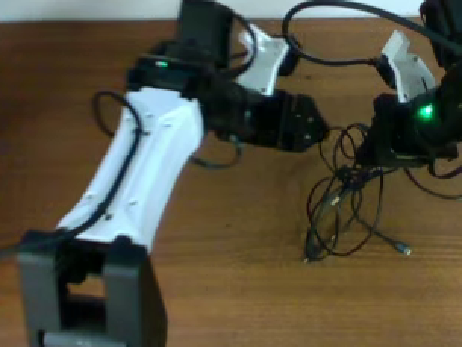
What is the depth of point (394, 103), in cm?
70.8
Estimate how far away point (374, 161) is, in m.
0.767
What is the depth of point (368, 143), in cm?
77.6
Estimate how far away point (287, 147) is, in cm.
78.9
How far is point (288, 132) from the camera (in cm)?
78.9
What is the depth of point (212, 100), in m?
0.652
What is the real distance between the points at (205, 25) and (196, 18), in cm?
1.1
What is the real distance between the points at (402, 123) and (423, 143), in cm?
3.0
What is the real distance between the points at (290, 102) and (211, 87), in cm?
14.6
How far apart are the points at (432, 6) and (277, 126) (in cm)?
21.6
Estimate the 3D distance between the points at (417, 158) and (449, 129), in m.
0.054
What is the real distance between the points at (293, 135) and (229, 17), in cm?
14.5
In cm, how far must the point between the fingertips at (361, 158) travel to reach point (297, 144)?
7.6
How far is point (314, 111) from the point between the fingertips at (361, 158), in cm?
7.8
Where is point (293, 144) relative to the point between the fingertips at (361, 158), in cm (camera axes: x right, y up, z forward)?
-7.8, 1.4, -1.6
